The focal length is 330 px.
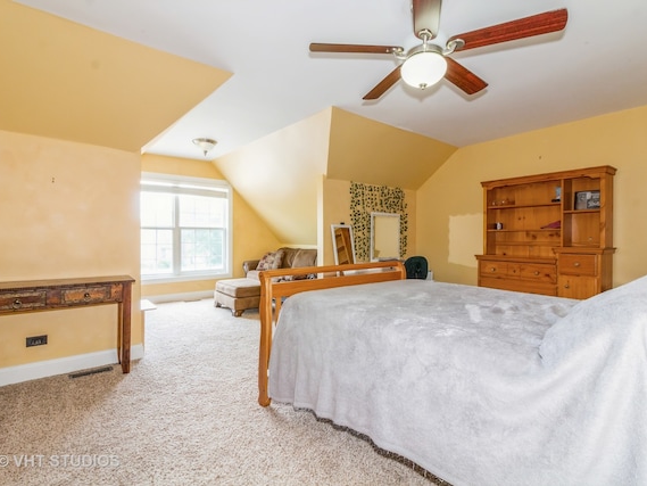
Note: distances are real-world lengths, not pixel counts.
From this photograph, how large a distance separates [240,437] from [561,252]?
4031mm

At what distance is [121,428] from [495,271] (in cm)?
457

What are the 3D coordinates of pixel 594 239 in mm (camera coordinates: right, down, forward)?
(3363, -42, 4112)

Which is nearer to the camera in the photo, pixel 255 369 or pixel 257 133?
pixel 255 369

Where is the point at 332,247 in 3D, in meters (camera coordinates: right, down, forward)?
(0.14, 0.07, 4.95)

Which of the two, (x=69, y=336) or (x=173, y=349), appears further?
(x=173, y=349)

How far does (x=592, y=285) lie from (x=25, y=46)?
5603 mm

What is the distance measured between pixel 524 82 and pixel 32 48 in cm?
405

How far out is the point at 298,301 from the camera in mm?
2189

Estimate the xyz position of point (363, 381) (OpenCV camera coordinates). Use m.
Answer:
(0.20, 0.70, 1.67)

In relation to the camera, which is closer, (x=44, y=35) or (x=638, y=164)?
(x=44, y=35)

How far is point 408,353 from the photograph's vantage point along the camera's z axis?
1.50 meters

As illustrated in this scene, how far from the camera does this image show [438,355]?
4.59 ft

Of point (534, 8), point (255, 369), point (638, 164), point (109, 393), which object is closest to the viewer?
point (534, 8)

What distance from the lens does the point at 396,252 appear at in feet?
19.0

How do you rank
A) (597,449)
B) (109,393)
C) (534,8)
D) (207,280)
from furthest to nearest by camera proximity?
(207,280)
(109,393)
(534,8)
(597,449)

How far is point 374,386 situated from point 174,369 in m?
2.21

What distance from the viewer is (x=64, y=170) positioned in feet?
9.71

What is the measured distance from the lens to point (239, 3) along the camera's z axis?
2.06 m

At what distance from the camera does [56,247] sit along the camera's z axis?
115 inches

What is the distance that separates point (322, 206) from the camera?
4867mm

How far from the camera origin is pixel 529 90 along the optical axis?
334 cm

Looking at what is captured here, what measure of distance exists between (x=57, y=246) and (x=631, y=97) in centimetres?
587
